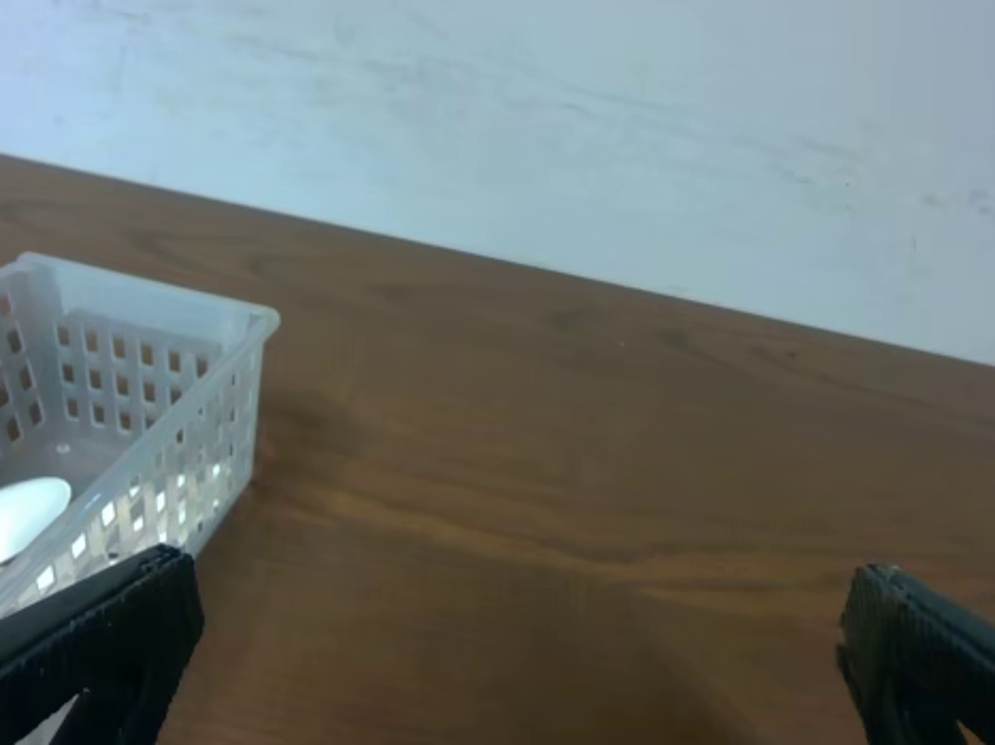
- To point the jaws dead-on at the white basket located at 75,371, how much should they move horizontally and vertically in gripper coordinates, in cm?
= 20.7 left, 6.8 down
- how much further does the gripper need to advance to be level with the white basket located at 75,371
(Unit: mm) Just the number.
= 216
